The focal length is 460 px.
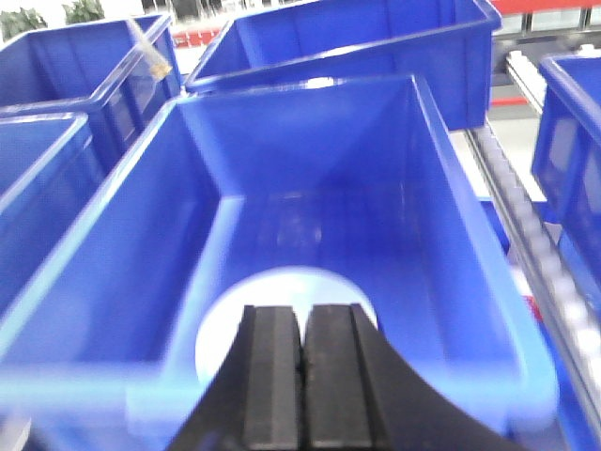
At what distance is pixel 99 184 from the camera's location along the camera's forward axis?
0.666 meters

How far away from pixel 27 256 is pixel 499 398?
476mm

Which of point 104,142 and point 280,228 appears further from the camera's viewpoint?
point 104,142

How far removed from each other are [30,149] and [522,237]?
0.687 metres

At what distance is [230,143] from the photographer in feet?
2.246

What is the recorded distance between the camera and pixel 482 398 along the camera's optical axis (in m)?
0.245

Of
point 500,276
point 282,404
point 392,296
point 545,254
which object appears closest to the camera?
point 282,404

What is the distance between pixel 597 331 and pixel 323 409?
0.507 meters

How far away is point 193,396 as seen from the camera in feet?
0.854

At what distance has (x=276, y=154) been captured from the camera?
2.255 ft

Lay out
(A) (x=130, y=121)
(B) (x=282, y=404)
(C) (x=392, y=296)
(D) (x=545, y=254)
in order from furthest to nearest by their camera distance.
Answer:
1. (A) (x=130, y=121)
2. (D) (x=545, y=254)
3. (C) (x=392, y=296)
4. (B) (x=282, y=404)

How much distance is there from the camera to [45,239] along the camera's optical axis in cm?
53.9

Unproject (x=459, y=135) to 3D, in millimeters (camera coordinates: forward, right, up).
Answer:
(811, 279, 130)

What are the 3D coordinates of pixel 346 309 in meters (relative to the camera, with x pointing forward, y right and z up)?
(0.108, 0.011, -0.023)

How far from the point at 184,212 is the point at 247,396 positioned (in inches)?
22.58

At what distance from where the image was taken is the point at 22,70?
1.027m

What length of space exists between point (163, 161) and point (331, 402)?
1.784 ft

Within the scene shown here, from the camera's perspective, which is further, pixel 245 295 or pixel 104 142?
pixel 104 142

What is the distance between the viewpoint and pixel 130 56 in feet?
2.696

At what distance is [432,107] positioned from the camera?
519mm

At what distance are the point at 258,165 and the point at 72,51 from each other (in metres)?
0.659

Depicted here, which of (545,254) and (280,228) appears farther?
(280,228)

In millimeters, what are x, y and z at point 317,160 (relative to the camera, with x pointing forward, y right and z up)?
(685, 27, 74)
